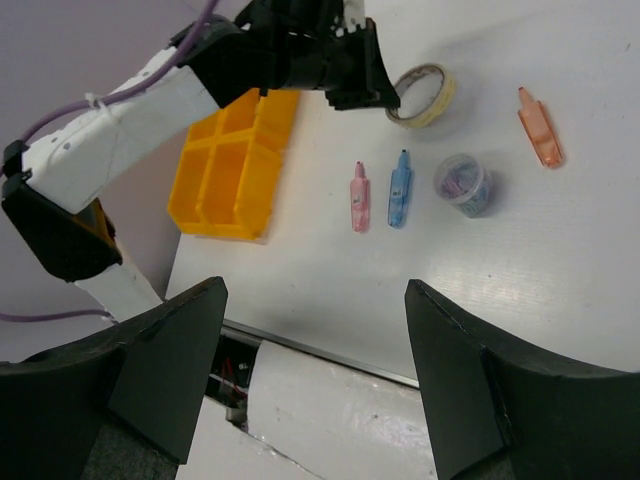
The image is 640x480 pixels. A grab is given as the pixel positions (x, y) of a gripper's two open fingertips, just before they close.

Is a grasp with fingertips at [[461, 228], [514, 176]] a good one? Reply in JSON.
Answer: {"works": false, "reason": "slips"}

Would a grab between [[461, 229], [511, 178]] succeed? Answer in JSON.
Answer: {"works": false, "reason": "slips"}

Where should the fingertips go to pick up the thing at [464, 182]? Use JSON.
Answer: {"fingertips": [[442, 209], [491, 161]]}

